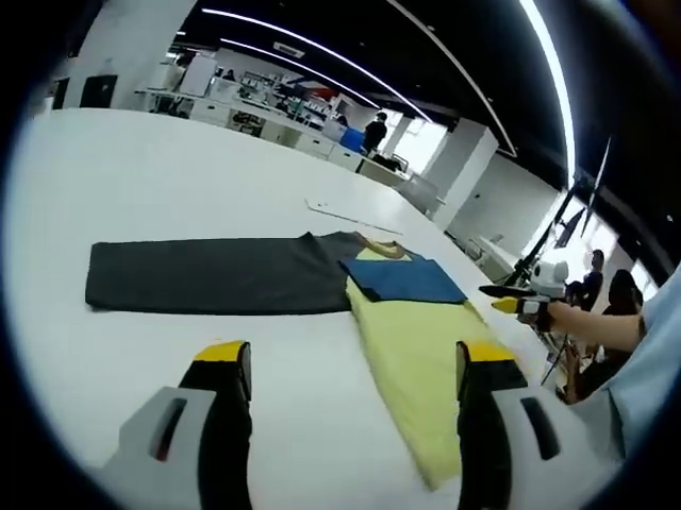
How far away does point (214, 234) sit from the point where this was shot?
Maybe 25.6 centimetres.
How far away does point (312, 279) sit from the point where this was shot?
Maybe 28.8 centimetres.
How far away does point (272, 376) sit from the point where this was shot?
Maybe 15.8 centimetres.
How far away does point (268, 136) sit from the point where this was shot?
Maybe 361.9 centimetres.
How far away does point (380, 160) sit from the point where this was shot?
Maybe 277.3 centimetres.
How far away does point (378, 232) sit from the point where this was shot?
Maybe 56.4 centimetres.
